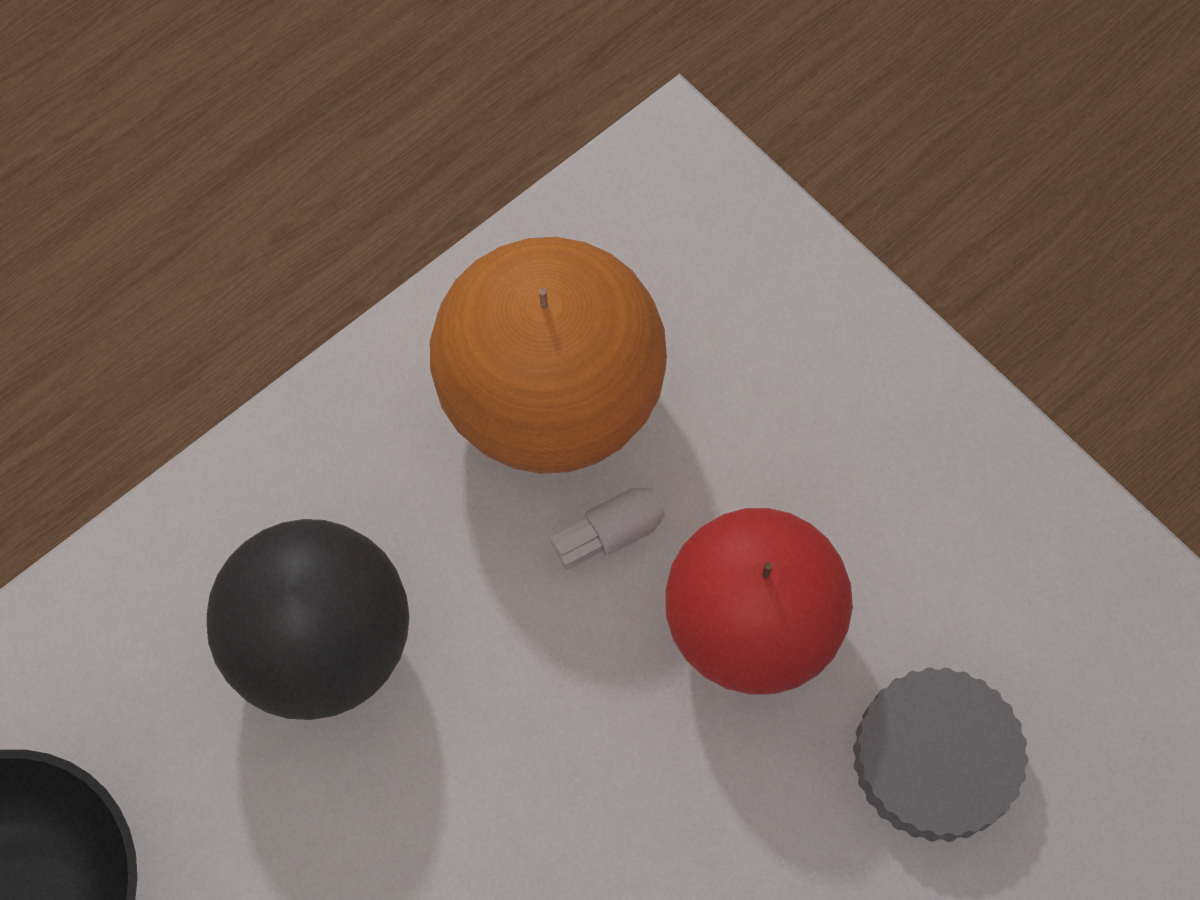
What's the camera depth reading for the cap @ (940, 754)? A rough figure will do. Around 54 cm
i need the depth for the plug @ (609, 527)
A rough figure will do. Around 58 cm
the depth at the spot at (298, 535)? A rough figure will do. Around 53 cm
The spot at (241, 628) and the spot at (889, 259): which of them is farther from the lens? The spot at (889, 259)
Measure how far the ball @ (307, 619) and the spot at (28, 866) are from each other. A rough figure will do. Around 13 cm
